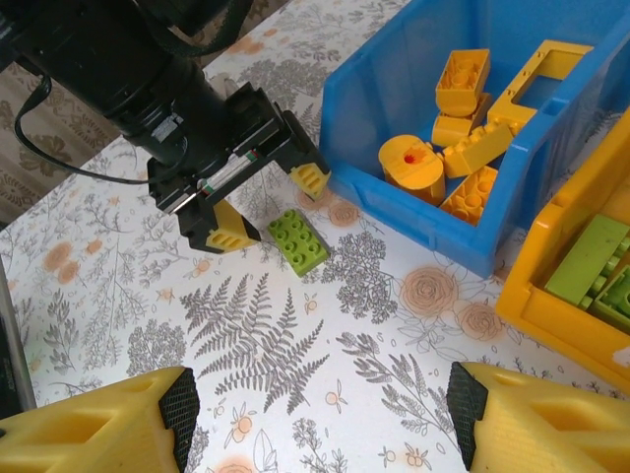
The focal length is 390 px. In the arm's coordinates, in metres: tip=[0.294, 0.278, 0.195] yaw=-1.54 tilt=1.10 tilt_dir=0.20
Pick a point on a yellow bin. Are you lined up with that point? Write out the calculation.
Yellow bin: at (598, 189)
Going straight down, the gripper lands at: (414, 462)
Error right in the image ≈ 0.138 m
Error up in the image ≈ 0.131 m
Image right, in the arm's axes = (cos(yaw), sin(yaw)) = (cos(-1.54), sin(-1.54)) = (0.031, -1.000)
Image up, in the arm's axes = (-sin(yaw), cos(yaw)) = (1.000, 0.031)
Move = error right · image right + error up · image up = 0.138 · (0.031, -1.000) + 0.131 · (1.000, 0.031) = (0.135, -0.134) m
Goal = tip + move = (0.294, 0.278) + (0.135, -0.134) = (0.429, 0.144) m
Length of the move = √(0.135² + (-0.134)²) = 0.190 m
Lined up (within 0.02 m)? 0.190 ≥ 0.02, so no
